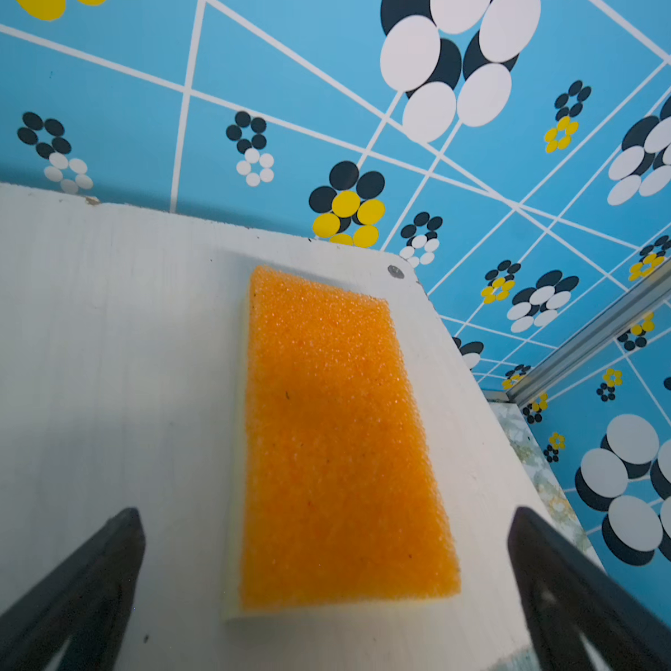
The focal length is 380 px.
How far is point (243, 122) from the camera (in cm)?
35.2
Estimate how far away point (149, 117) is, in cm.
33.2
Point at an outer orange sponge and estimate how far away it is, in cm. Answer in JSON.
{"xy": [347, 527], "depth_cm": 11.1}
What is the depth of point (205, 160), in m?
0.37
